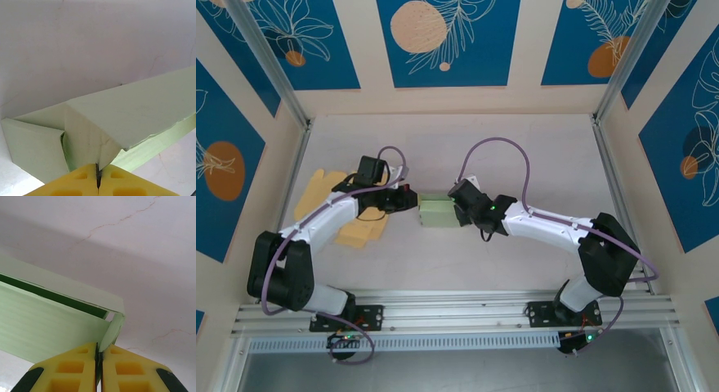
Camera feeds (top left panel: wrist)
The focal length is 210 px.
Distance of point 100,45 relative to the box at 154,102?
about 14.3 centimetres
When you look at this picture and think about how far things are from the camera, which would you say is nearer, point 98,111 or point 8,192?
point 98,111
Does point 83,140 appear closer to the camera than point 21,8 in this picture?
yes
What's farther from the viewpoint: the box at 154,102 or point 100,45?
point 100,45
Find the distance between point 18,122 and the camera.
about 15.5 centimetres
Is point 109,29 out past 13 centimetres from the camera?
yes
